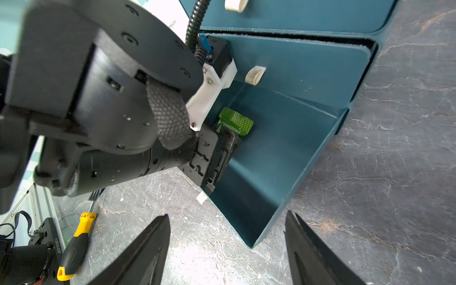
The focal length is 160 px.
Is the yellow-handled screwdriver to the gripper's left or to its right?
Left.
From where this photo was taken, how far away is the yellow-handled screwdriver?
About 31.2 cm.
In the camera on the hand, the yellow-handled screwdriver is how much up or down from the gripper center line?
Down: 23.7 cm.
